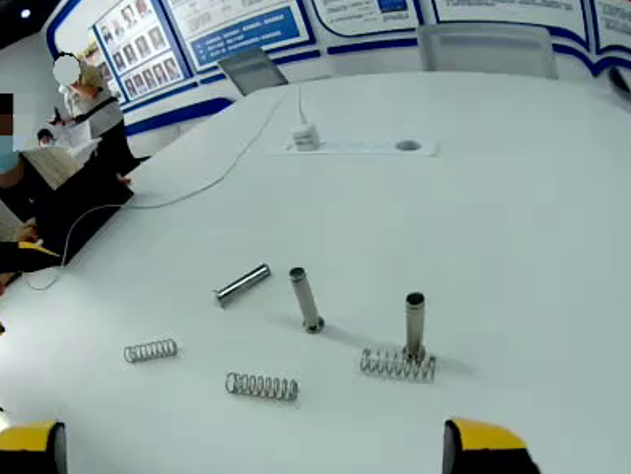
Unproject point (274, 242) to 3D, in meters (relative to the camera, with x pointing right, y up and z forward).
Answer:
(-0.044, -0.006, 0.365)

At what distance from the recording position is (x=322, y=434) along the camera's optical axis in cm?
18.5

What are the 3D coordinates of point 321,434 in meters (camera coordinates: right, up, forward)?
(0.008, -0.121, 0.185)

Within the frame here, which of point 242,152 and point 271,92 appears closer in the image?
point 242,152

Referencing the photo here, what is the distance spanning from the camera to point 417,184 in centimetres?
39.5

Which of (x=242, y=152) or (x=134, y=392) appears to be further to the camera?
(x=242, y=152)

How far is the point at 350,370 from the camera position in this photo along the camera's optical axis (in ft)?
0.724

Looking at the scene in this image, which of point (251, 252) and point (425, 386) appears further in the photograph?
point (251, 252)

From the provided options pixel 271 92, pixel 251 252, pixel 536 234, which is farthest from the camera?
pixel 271 92

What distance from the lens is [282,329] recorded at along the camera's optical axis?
0.263 m

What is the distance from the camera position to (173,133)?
3.200m

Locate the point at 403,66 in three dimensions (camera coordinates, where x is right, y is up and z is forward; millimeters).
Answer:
(596, 1083, 1935)

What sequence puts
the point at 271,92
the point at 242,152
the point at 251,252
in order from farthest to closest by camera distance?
1. the point at 271,92
2. the point at 242,152
3. the point at 251,252

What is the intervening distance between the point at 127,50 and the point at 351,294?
362.1cm

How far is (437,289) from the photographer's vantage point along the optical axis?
0.262 meters

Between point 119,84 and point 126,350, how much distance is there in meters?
3.811

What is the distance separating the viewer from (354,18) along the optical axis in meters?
1.839

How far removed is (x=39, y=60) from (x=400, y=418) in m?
5.264

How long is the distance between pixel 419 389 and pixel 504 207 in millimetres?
228

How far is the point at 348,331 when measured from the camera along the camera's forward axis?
9.79 inches

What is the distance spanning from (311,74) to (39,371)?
2397 mm

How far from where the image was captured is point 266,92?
44.08 inches

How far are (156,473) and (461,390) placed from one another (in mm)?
211
